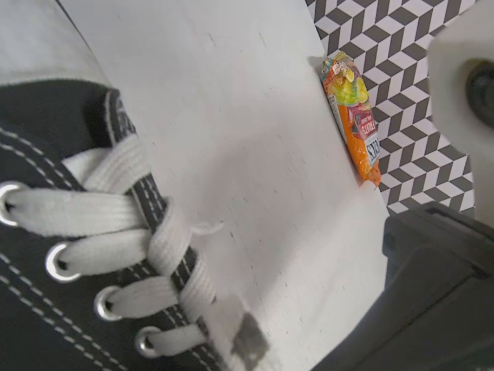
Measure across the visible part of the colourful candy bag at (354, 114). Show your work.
Actual span ≈ 16.8 cm
Edge pixels: (332, 56), (380, 181)
Apparent span = sqrt((380 - 332)^2 + (181 - 56)^2) = 134 px
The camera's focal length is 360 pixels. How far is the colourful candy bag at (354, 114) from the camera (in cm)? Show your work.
Distance = focal length * actual span / apparent span = 360 * 16.8 / 134 = 45.1 cm
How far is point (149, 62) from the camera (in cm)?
19.7
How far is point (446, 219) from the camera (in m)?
0.142
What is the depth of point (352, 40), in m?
0.540
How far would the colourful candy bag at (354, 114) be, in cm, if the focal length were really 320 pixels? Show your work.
Distance = focal length * actual span / apparent span = 320 * 16.8 / 134 = 40.1 cm
